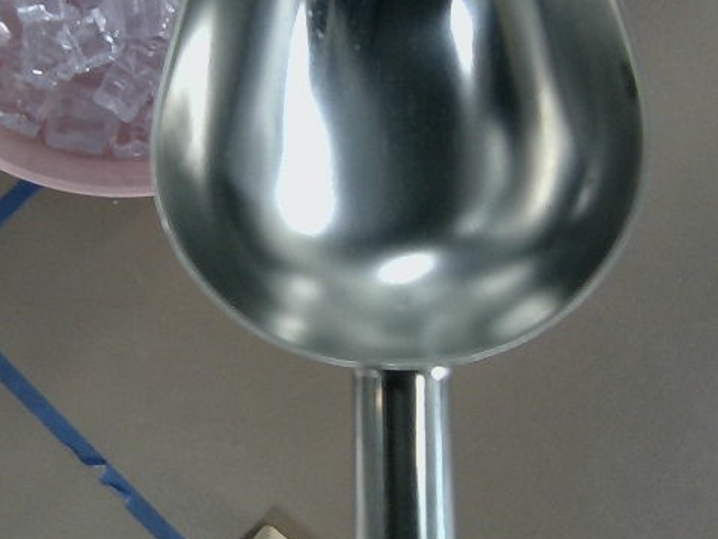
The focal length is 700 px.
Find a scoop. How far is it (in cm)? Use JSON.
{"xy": [398, 129], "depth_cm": 11.0}
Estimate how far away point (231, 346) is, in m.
0.35
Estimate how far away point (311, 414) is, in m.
0.35
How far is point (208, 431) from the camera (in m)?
0.35
